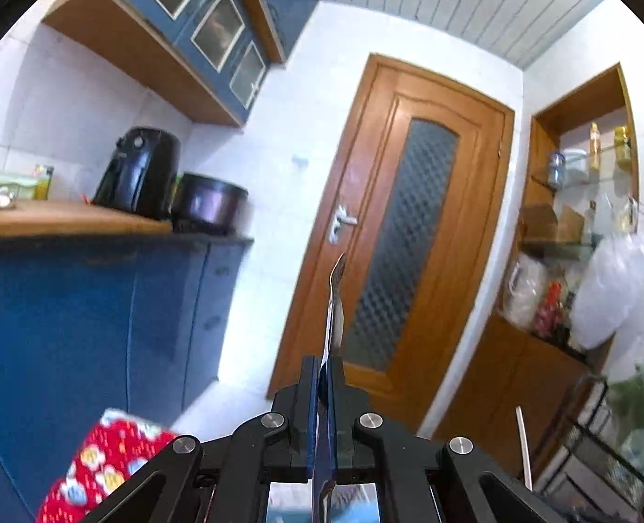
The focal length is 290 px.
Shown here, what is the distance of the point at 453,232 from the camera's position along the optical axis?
1.286 metres

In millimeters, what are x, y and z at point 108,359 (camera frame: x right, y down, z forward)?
(-504, 216, 508)

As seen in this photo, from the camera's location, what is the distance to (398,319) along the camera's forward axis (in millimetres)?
1333

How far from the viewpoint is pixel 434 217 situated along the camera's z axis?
1.295 m

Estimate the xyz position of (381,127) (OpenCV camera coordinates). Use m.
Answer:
(0.289, -0.664, 1.282)

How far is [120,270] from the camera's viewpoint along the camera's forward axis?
51.3 centimetres

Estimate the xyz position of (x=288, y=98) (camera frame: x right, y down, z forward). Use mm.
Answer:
(-173, -846, 1302)

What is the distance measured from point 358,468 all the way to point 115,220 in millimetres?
616

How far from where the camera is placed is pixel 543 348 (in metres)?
0.723

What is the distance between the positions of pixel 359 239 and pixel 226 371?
3.183 feet

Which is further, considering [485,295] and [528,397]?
[485,295]

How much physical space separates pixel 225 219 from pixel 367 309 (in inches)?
29.95

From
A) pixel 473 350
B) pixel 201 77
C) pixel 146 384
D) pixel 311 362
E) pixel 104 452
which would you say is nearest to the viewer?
pixel 311 362

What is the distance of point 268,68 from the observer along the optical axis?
1.277m

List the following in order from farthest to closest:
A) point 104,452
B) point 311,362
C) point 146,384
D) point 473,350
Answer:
1. point 473,350
2. point 146,384
3. point 104,452
4. point 311,362

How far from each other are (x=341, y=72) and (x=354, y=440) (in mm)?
1606

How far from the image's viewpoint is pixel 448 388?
50.77 inches

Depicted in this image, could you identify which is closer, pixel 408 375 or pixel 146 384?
pixel 146 384

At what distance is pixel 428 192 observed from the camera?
1.290 meters

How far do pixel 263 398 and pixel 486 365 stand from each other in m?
1.119

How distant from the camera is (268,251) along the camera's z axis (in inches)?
53.16

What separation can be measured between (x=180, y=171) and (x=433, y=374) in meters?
1.704

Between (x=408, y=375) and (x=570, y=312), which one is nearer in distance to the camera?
(x=570, y=312)
